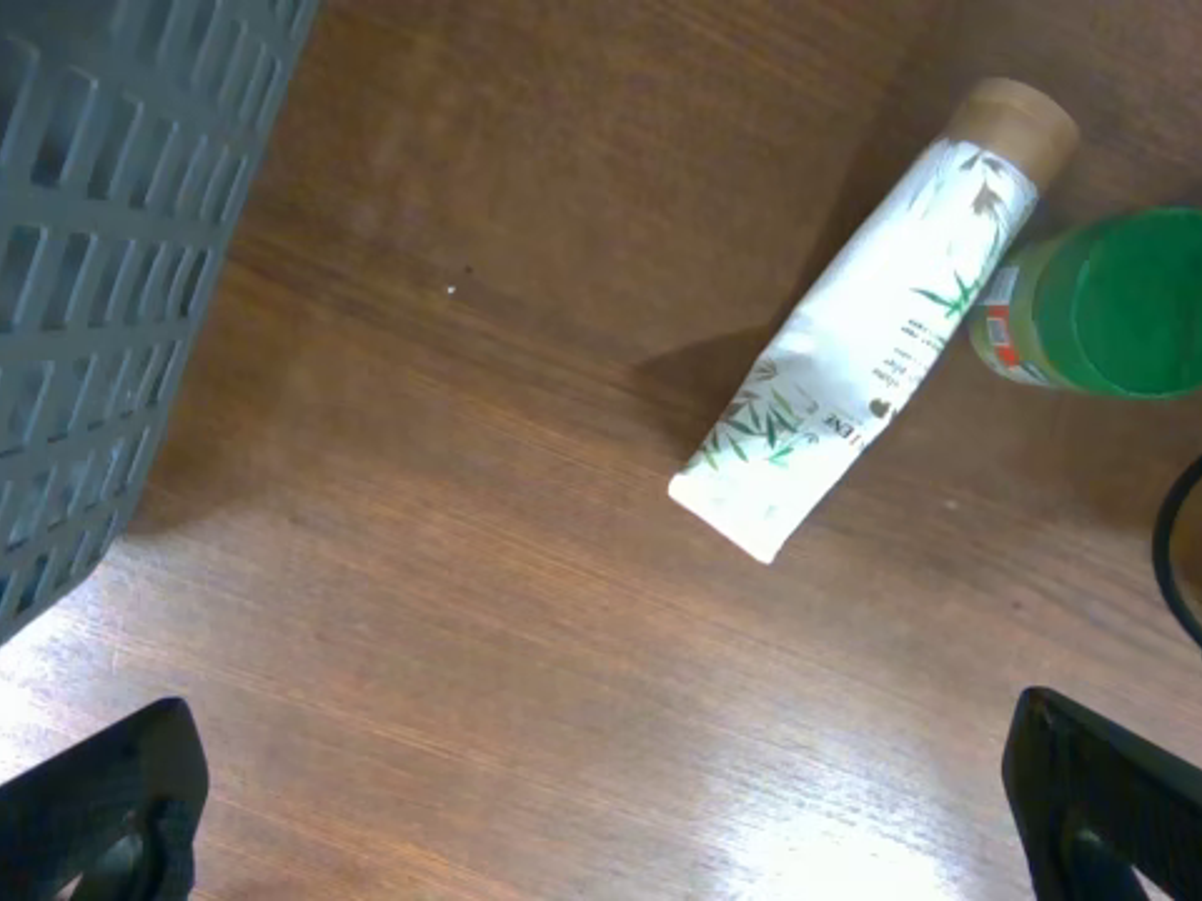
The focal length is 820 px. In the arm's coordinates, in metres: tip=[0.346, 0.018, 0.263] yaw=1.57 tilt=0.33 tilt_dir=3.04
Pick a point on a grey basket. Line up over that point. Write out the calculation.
Grey basket: pixel (38, 128)
Where the gripper would land: (585, 450)
Error right in the image ≈ -0.122 m
Error up in the image ≈ 0.092 m
Image right, in the arm's axes = (cos(yaw), sin(yaw)) = (cos(1.57), sin(1.57)) = (0.001, 1.000)
Image up, in the arm's axes = (-sin(yaw), cos(yaw)) = (-1.000, 0.001)
Move = error right · image right + error up · image up = -0.122 · (0.001, 1.000) + 0.092 · (-1.000, 0.001) = (-0.092, -0.122) m
Target = tip + move = (0.346, 0.018) + (-0.092, -0.122) = (0.254, -0.104) m
Length of the move = √((-0.092)² + (-0.122)²) = 0.153 m
Lined up to begin with (within 0.02 m)? 0.153 ≥ 0.02, so no
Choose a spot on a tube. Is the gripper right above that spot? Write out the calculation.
Tube: pixel (850, 354)
Where the gripper would land: (585, 450)
Error right in the image ≈ 0.108 m
Error up in the image ≈ 0.045 m
Image right, in the arm's axes = (cos(yaw), sin(yaw)) = (cos(1.57), sin(1.57)) = (0.001, 1.000)
Image up, in the arm's axes = (-sin(yaw), cos(yaw)) = (-1.000, 0.001)
Move = error right · image right + error up · image up = 0.108 · (0.001, 1.000) + 0.045 · (-1.000, 0.001) = (-0.045, 0.108) m
Target = tip + move = (0.346, 0.018) + (-0.045, 0.108) = (0.301, 0.126) m
Length of the move = √((-0.045)² + 0.108²) = 0.117 m
Lined up (within 0.02 m)? 0.117 ≥ 0.02, so no
